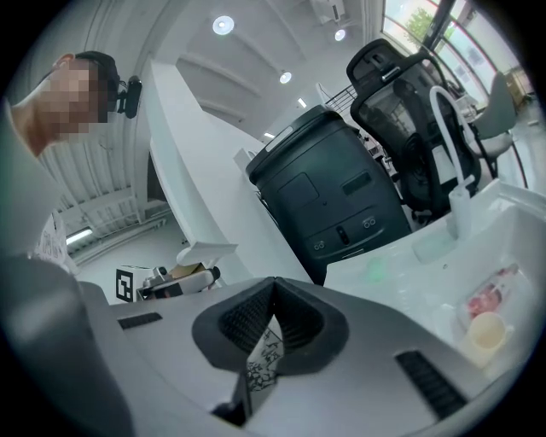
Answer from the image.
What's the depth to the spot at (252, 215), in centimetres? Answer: 48 centimetres
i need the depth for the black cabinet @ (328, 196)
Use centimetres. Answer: 48 centimetres
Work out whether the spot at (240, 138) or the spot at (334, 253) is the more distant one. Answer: the spot at (240, 138)
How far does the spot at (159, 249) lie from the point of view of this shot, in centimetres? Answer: 281 centimetres
